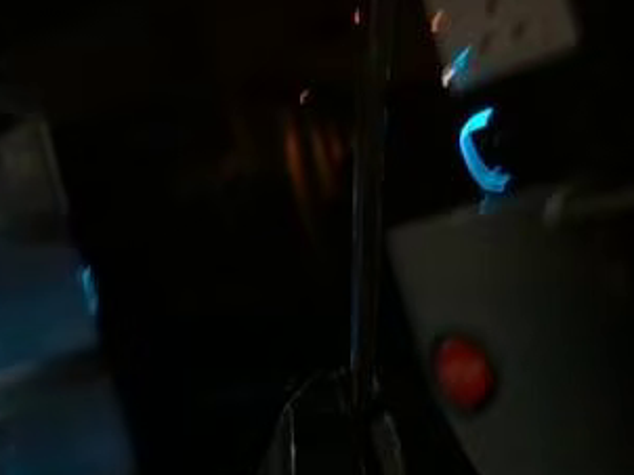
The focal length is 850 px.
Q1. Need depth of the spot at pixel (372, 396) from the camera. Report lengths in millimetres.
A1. ~90 mm

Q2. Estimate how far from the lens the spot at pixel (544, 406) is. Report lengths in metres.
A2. ~0.393 m

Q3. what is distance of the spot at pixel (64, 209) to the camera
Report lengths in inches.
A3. ~23.8 in

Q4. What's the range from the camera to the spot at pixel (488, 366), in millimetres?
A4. ~403 mm

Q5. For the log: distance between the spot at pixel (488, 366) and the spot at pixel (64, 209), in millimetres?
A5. ~342 mm

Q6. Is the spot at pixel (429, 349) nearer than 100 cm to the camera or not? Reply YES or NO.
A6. YES

